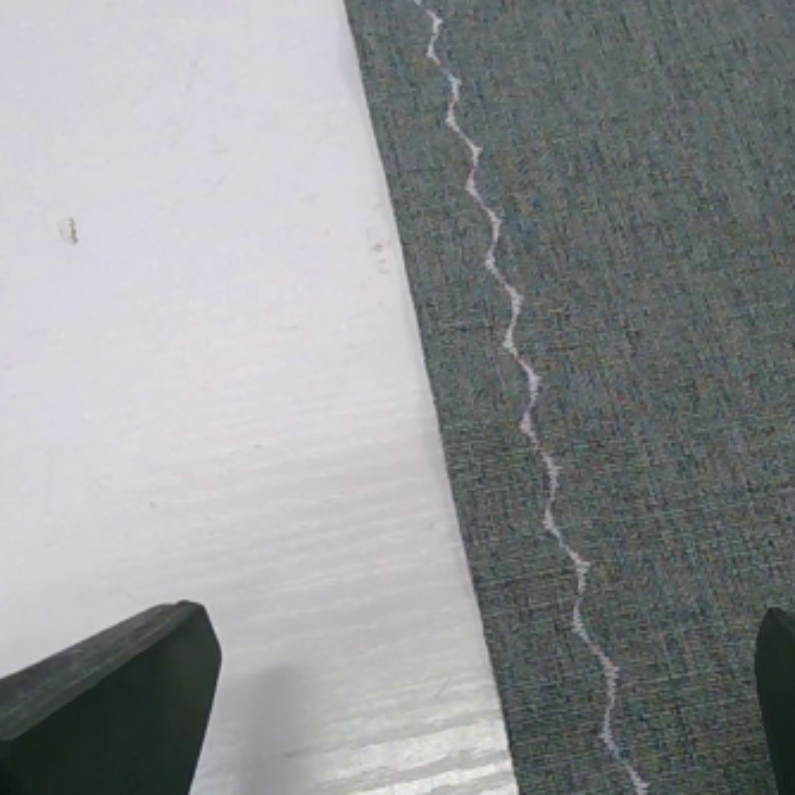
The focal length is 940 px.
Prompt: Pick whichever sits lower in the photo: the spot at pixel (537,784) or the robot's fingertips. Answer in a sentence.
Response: In the photo, the spot at pixel (537,784) appears lower than the robot's fingertips.

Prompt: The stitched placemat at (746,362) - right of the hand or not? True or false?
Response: True

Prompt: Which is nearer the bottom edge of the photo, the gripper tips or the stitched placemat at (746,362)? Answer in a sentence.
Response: The gripper tips are nearer the bottom of the photo than the stitched placemat at (746,362).

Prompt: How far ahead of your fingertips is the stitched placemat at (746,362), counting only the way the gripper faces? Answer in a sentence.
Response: Along where the gripper points, the separation between its tips and the stitched placemat at (746,362) is 7.4cm.

